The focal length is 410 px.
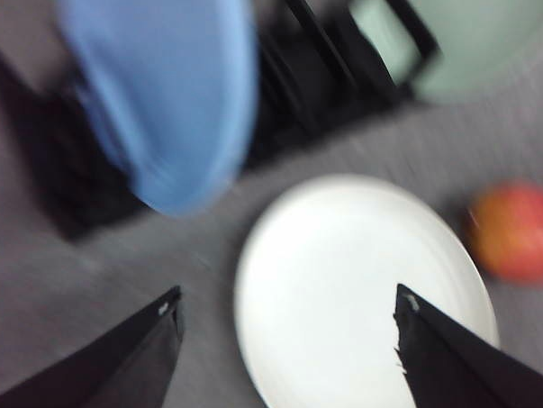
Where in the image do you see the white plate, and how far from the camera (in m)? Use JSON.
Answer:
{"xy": [357, 290], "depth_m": 0.334}

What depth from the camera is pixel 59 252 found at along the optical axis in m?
0.302

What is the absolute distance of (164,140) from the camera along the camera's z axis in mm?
298

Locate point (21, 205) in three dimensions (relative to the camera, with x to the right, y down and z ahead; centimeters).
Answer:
(-18.2, 0.1, 30.8)

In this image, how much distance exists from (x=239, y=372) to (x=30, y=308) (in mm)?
149

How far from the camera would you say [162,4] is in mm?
256

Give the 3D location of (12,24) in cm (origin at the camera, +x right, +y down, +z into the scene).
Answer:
(-22.4, -15.5, 36.2)

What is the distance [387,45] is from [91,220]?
0.311 m

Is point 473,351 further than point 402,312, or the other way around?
point 402,312

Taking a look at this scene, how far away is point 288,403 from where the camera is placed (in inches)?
11.19

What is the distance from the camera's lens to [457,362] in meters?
0.085

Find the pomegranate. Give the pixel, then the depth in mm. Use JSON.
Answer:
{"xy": [519, 231], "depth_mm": 314}

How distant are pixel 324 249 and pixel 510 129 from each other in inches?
10.37

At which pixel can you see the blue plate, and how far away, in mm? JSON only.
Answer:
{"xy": [160, 94], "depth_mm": 287}

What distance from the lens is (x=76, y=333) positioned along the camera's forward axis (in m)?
0.285

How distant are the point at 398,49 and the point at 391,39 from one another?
0.53 inches

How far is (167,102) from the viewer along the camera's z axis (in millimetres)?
283

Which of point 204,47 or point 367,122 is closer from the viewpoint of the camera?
point 204,47

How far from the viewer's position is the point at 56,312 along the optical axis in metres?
0.287

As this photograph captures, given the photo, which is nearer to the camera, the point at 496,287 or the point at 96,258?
the point at 96,258
